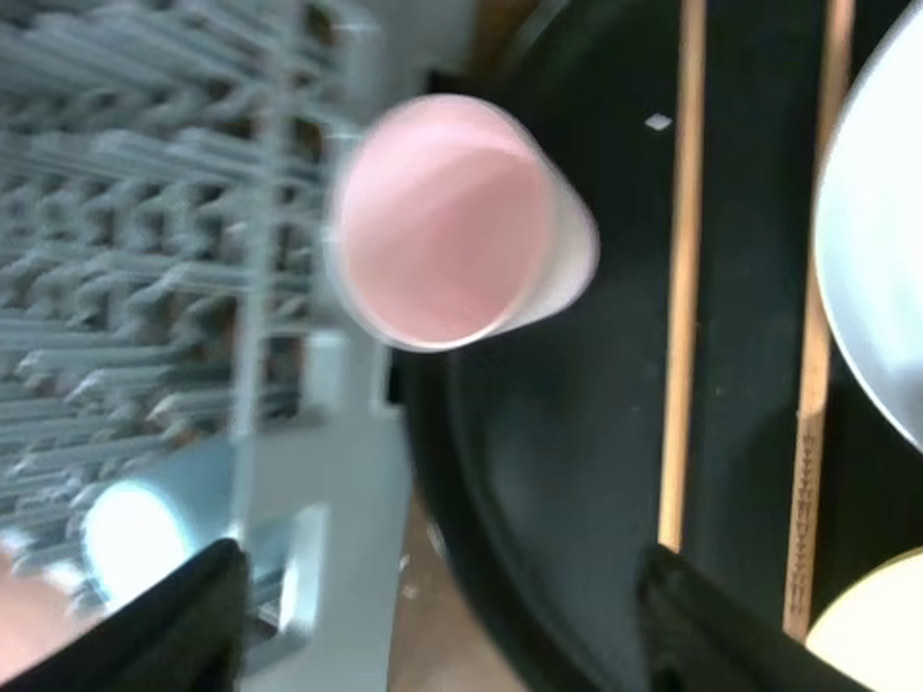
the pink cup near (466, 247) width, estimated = 8.0 cm.
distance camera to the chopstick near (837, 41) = 20.4 cm.
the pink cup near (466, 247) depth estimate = 21.6 cm.
